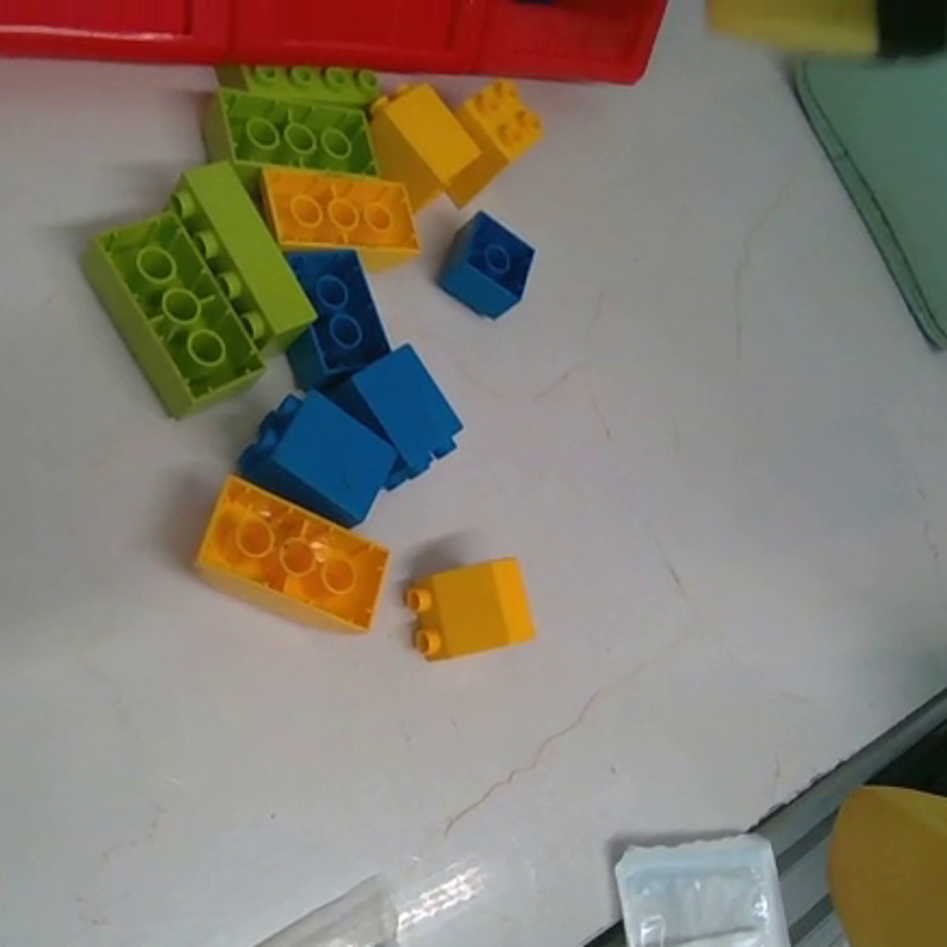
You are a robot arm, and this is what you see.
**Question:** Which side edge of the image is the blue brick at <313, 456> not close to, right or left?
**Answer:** right

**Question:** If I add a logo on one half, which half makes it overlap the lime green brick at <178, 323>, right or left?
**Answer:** left

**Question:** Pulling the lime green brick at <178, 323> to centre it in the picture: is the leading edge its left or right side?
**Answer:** right

